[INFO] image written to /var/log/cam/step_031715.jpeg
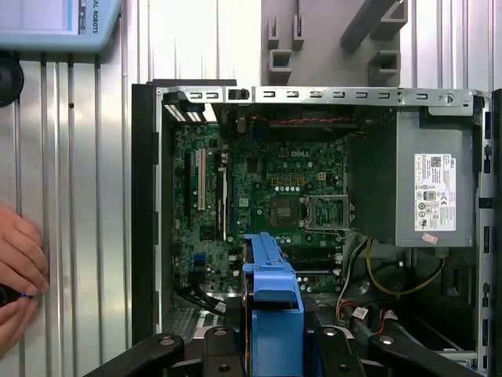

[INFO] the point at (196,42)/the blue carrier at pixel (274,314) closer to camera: the blue carrier at pixel (274,314)
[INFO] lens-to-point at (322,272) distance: 43.8 cm
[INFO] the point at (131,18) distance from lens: 46.3 cm
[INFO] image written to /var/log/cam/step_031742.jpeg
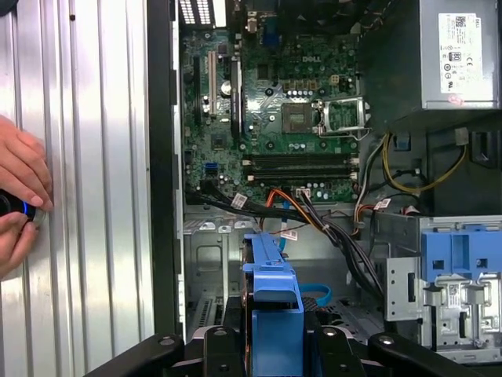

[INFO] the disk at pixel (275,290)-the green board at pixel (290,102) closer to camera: the disk
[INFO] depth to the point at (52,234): 44.2 cm
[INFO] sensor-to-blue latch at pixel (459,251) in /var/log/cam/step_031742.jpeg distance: 29.2 cm
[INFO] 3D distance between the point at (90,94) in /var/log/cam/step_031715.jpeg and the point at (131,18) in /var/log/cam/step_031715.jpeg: 12.8 cm
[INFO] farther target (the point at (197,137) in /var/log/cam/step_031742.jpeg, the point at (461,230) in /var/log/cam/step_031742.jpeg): the point at (197,137) in /var/log/cam/step_031742.jpeg
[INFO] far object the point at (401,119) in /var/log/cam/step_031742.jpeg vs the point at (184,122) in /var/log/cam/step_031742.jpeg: the point at (184,122) in /var/log/cam/step_031742.jpeg
